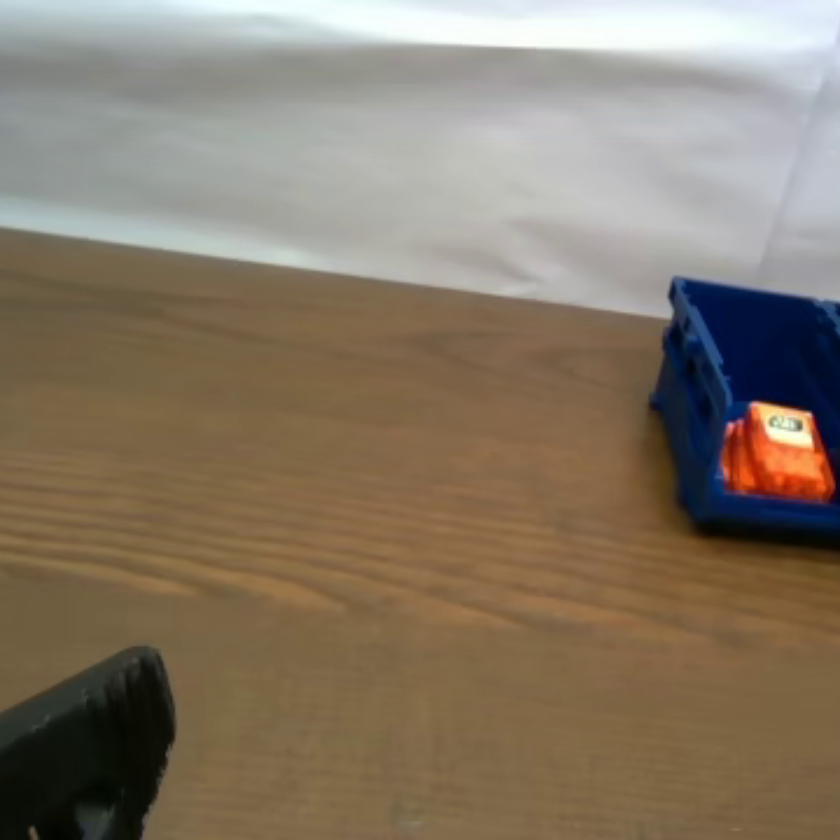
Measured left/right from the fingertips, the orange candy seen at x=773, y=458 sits 4.4 in to the right.
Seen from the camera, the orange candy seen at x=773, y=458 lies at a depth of 15.2 in.
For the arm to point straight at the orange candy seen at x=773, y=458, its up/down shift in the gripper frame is 4.5 in down.
